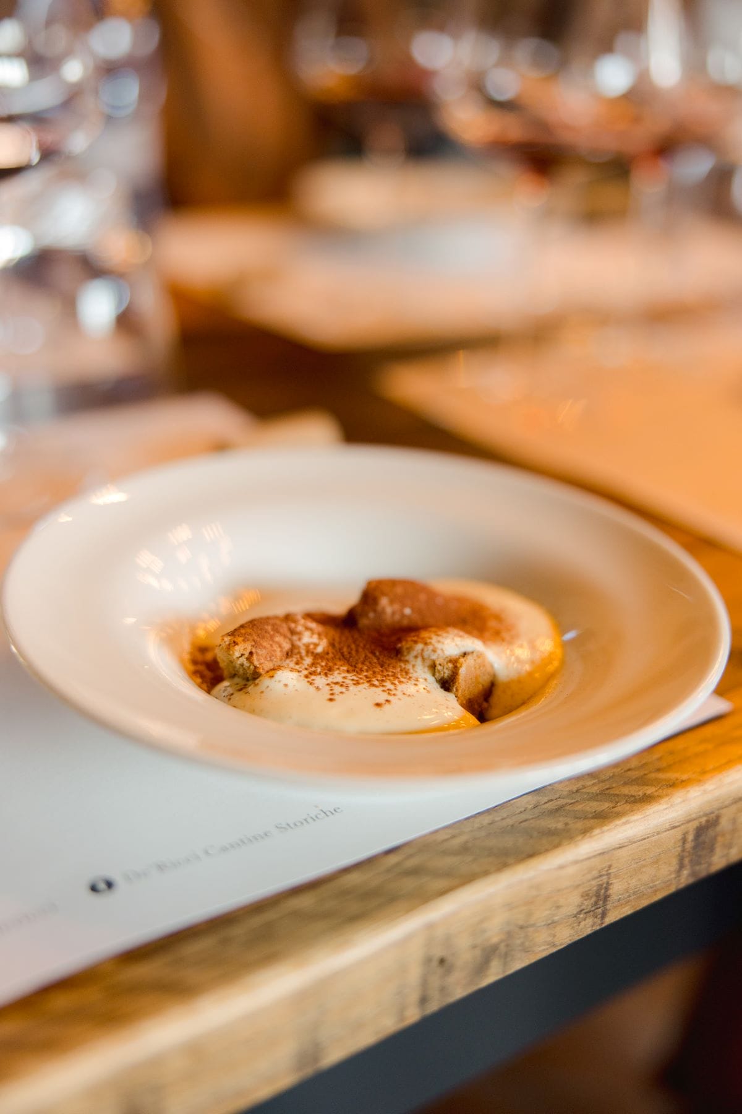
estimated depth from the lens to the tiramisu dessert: 19.0 inches.
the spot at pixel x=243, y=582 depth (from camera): 21.5 inches.
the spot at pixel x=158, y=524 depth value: 21.1 inches.
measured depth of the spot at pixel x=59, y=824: 17.3 inches.
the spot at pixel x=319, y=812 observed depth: 17.7 inches.
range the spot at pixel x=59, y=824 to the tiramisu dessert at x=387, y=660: 4.5 inches.
